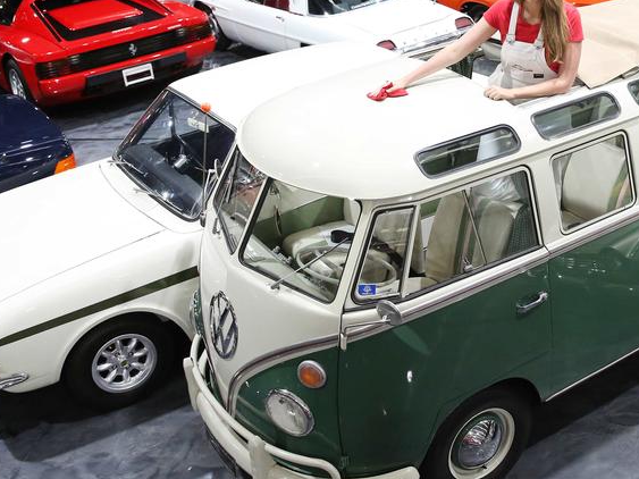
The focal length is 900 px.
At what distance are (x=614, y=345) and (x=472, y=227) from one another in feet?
4.24

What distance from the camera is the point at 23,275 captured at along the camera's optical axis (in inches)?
210

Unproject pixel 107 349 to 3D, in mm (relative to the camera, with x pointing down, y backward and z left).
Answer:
(633, -5501, 1228)

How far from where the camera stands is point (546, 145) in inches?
163

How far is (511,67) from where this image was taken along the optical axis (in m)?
4.73

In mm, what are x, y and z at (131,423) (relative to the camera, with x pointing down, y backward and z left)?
(1081, -5563, 1098)

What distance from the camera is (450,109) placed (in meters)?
4.20

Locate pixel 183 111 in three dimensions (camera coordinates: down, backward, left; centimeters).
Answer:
(-85, -607, 89)

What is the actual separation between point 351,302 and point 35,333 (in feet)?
7.00

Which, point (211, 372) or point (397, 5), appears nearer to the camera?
point (211, 372)

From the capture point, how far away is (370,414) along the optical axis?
13.2 feet

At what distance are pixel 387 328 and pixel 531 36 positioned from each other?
5.93 feet

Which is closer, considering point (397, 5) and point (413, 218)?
point (413, 218)

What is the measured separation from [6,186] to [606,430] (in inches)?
179

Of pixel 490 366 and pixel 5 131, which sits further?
pixel 5 131

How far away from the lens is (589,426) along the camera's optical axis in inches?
198

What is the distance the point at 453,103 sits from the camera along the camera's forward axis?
4250 millimetres

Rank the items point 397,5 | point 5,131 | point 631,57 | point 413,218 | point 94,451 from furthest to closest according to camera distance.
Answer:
point 397,5 > point 5,131 > point 94,451 > point 631,57 > point 413,218

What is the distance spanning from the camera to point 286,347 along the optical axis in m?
4.03

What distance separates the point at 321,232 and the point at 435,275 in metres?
0.55

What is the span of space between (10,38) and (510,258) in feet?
23.7

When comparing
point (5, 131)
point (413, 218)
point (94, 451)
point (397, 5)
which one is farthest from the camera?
point (397, 5)

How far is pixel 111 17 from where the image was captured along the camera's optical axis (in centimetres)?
967
